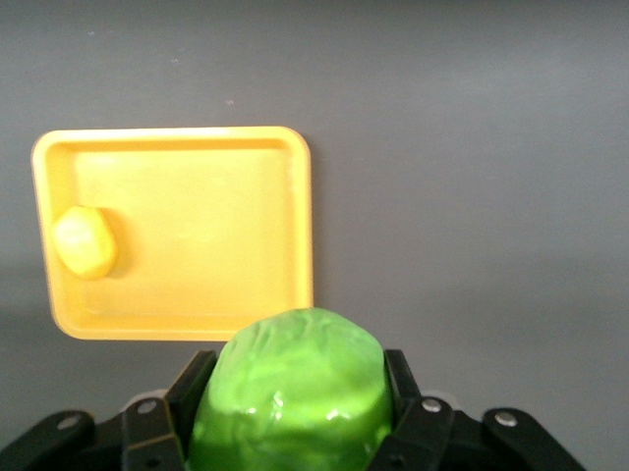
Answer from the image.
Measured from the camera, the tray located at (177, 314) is fifty-one centimetres away.
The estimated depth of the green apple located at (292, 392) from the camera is twelve centimetres.
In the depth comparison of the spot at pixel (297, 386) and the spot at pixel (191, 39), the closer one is the spot at pixel (297, 386).
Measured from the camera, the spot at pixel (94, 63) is forty-six centimetres away.
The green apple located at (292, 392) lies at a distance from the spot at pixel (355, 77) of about forty-one centimetres.
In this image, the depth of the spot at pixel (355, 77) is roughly forty-five centimetres.
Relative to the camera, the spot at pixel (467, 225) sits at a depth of forty-eight centimetres.
